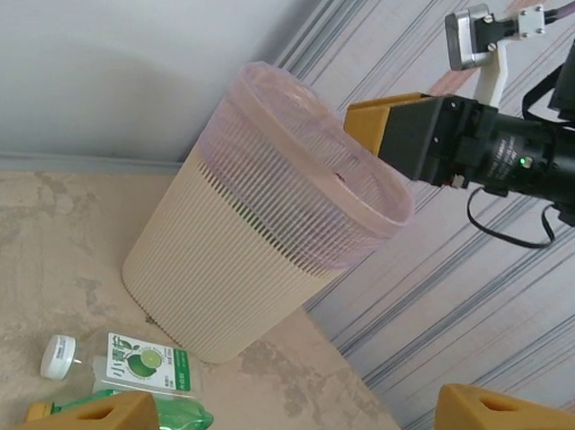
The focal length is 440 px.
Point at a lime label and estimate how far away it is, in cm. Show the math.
Position in the image: (159, 366)
Endpoints: (108, 355), (189, 371)
Size in the image = sqrt((189 - 108)^2 + (371 - 355)^2) = 83 px
Physical size: about 8.9 cm
Distance from the camera = focal length * physical size / size in the image = 440 * 8.9 / 83 = 47.2 cm
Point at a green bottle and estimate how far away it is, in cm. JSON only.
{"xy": [184, 420], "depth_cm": 42.0}
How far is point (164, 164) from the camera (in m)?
0.90
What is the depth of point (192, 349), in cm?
55.3
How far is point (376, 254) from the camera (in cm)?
81.7
